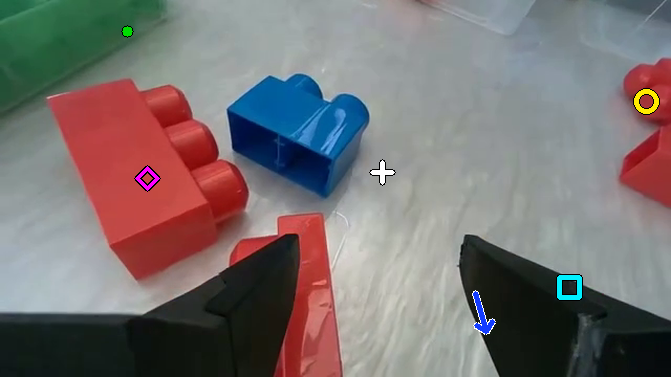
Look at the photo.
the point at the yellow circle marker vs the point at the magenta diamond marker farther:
The point at the yellow circle marker.
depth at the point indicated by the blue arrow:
9 centimetres.
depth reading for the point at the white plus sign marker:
20 centimetres.
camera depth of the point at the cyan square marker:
7 centimetres.
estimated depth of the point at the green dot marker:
23 centimetres.
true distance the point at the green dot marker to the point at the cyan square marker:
29 centimetres.
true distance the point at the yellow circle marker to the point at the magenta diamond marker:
36 centimetres.
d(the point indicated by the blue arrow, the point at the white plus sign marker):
12 centimetres.
